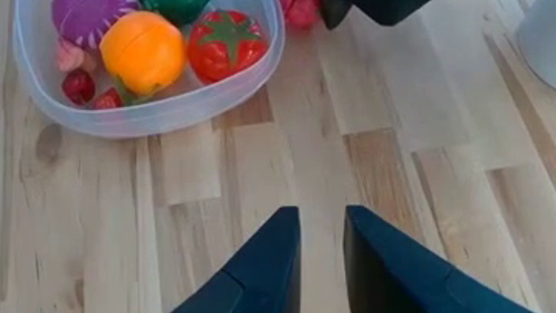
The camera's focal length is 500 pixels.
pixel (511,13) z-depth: 41.8 centimeters
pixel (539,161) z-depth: 35.7 centimeters
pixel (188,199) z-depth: 33.4 centimeters
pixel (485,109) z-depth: 37.5 centimeters
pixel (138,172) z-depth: 34.0 centimeters
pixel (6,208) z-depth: 32.5 centimeters
